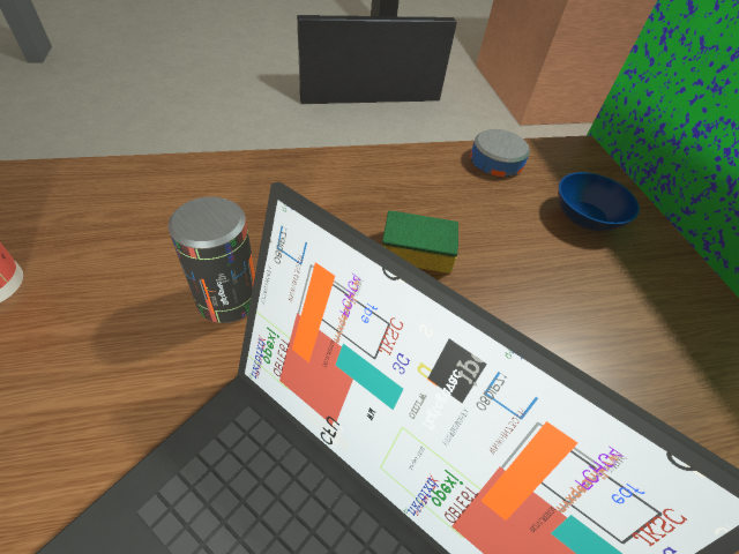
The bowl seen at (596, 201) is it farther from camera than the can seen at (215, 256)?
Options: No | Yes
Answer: Yes
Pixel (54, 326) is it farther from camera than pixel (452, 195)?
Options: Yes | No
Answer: No
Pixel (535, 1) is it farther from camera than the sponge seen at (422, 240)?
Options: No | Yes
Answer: Yes
